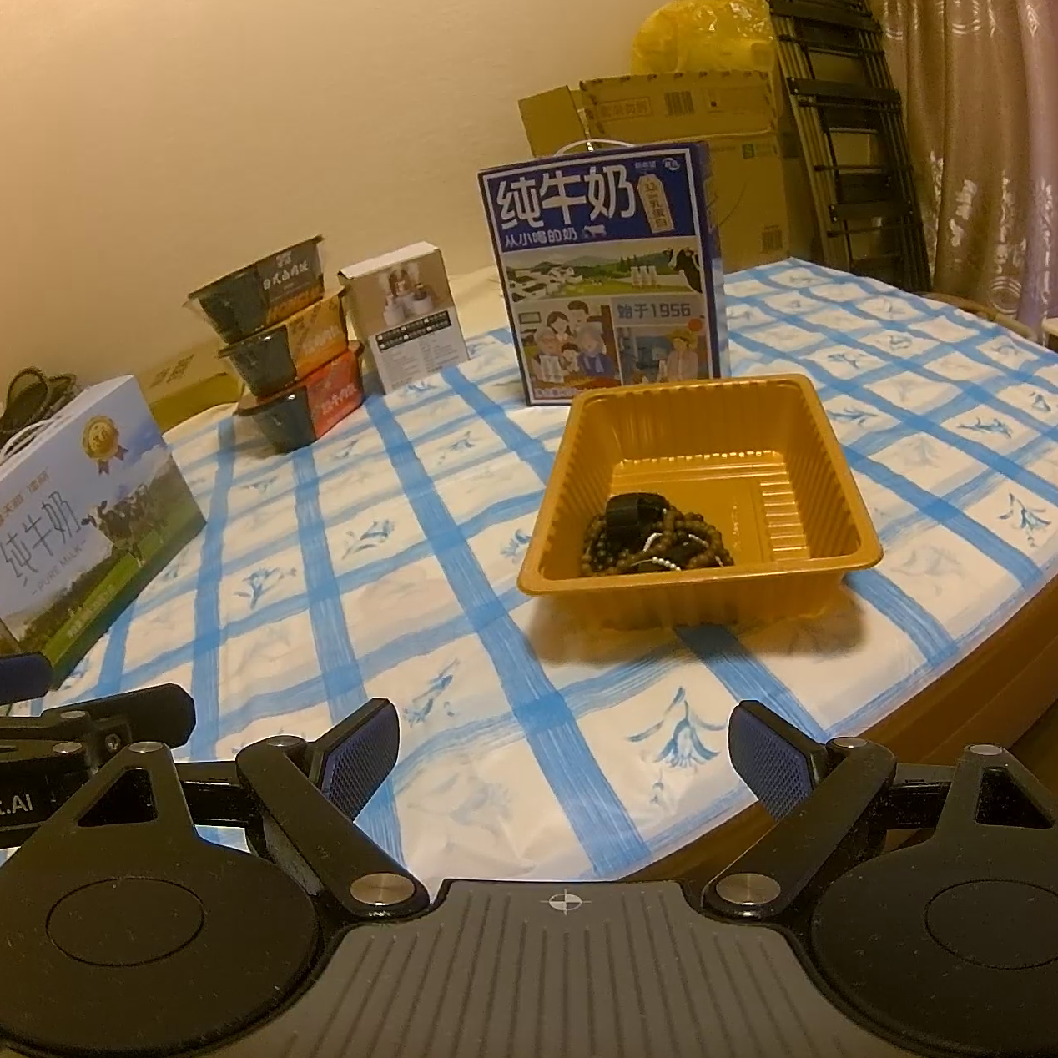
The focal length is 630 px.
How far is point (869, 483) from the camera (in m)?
0.483
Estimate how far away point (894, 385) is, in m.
0.619
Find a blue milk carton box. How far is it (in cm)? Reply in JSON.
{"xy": [605, 244], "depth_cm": 56.3}
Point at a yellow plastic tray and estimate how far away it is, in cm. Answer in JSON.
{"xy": [748, 455], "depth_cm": 54.0}
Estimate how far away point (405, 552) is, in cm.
52.4
